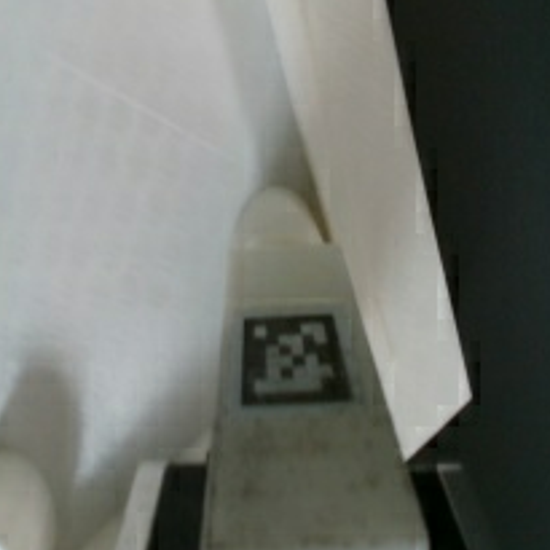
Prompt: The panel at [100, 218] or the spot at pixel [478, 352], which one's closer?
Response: panel at [100, 218]

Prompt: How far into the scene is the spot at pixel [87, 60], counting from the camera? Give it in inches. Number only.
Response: 5.3

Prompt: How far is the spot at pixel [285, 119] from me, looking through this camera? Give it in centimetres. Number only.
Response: 14.2

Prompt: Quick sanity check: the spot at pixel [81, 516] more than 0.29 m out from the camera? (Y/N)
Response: N

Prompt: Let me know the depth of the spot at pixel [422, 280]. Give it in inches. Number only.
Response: 5.1

